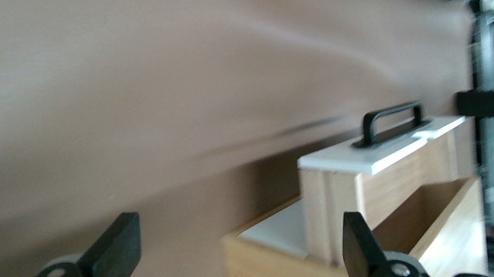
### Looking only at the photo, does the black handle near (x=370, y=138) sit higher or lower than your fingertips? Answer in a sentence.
In the photo, the black handle near (x=370, y=138) appears higher than the fingertips.

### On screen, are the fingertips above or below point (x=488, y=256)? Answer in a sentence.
In the photo, the fingertips are above point (x=488, y=256).

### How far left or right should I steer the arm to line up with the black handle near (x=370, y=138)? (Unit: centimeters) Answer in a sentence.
The lateral move that lines the hand up with the black handle near (x=370, y=138) is 11.6 cm to the right.

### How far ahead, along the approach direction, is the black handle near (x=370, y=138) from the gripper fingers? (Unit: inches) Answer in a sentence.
The approach depth from the fingertips to the black handle near (x=370, y=138) is about 7.0 in.

